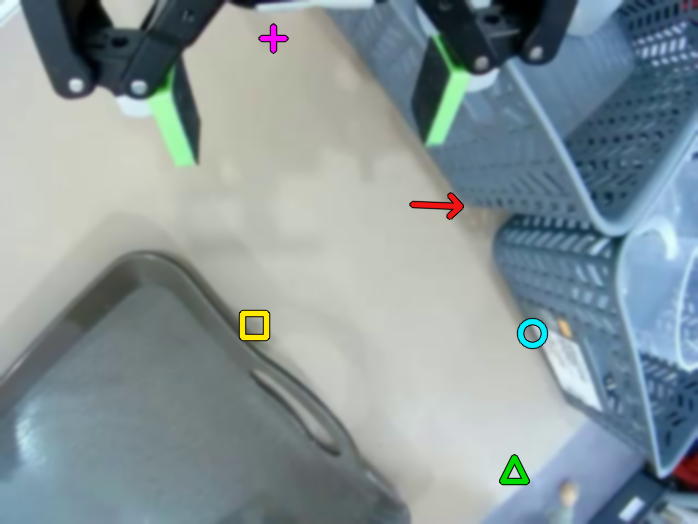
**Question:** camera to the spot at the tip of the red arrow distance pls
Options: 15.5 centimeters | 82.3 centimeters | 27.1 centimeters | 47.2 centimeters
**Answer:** 27.1 centimeters

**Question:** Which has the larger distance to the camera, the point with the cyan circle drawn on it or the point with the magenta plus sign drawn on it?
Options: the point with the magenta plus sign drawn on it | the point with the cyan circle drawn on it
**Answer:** the point with the cyan circle drawn on it

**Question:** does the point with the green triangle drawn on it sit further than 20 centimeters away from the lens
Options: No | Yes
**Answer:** Yes

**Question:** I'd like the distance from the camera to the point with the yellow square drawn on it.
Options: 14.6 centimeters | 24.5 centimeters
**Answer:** 24.5 centimeters

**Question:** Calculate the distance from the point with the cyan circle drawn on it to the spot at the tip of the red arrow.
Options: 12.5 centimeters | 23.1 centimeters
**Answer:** 12.5 centimeters

